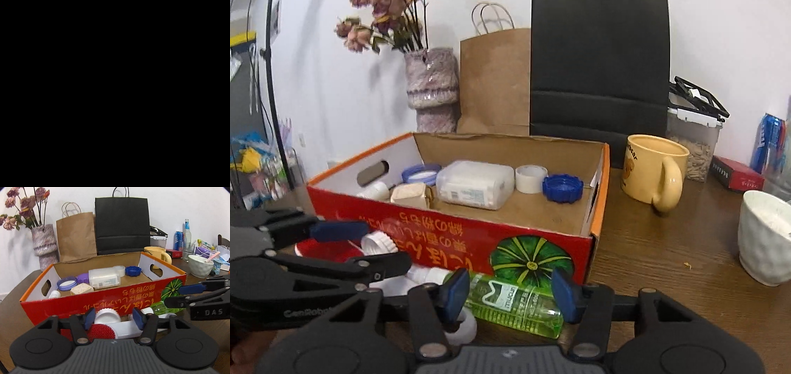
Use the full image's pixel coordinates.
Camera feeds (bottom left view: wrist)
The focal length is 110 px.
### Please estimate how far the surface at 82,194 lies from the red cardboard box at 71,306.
59.5 cm.

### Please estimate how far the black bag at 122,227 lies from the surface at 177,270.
33.8 cm.

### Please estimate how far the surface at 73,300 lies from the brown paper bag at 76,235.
42.9 cm.

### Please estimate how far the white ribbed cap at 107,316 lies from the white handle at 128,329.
3.8 cm.

